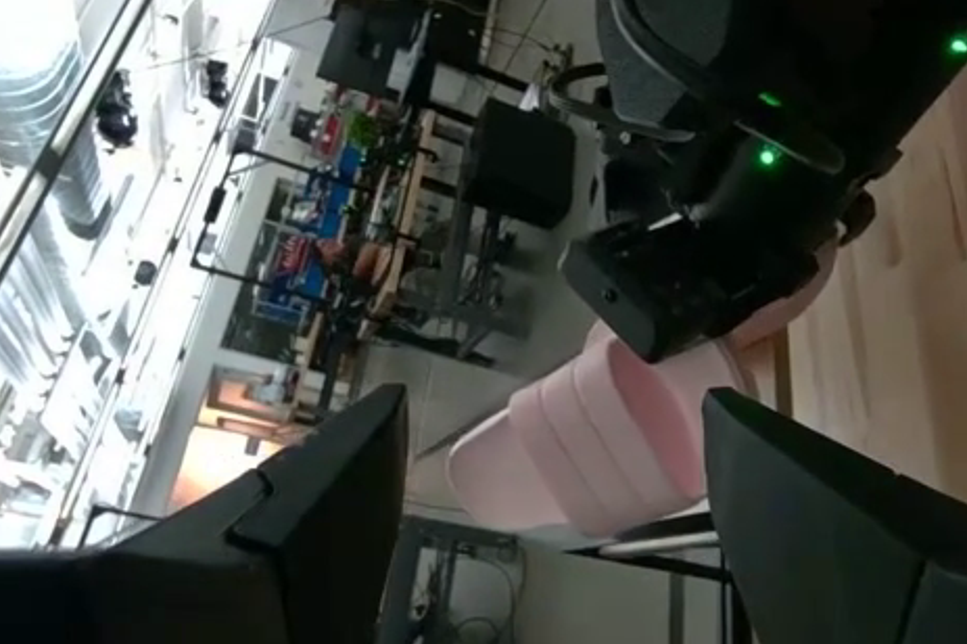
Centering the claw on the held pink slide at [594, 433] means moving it 3.4 centimetres right and 12.1 centimetres down.
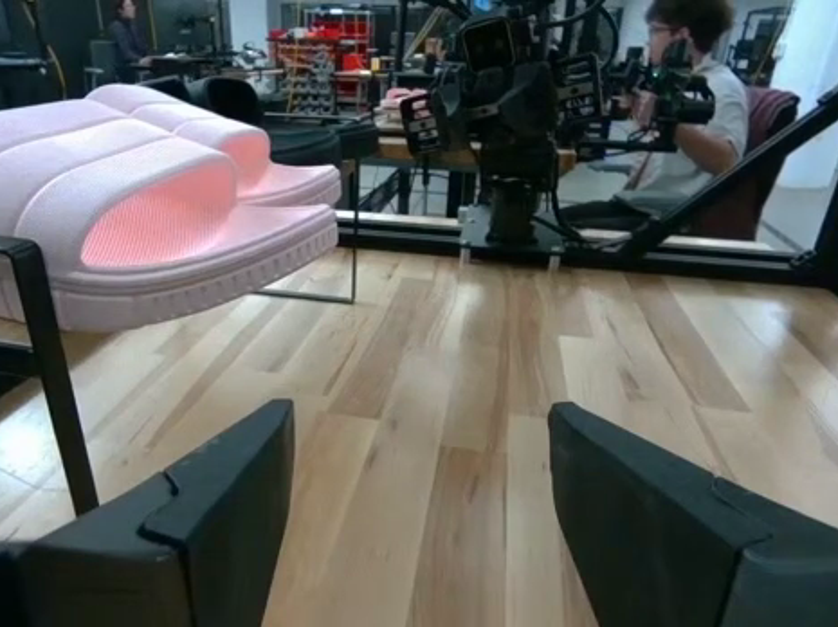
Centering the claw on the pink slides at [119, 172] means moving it 9.9 centimetres left and 3.8 centimetres up.
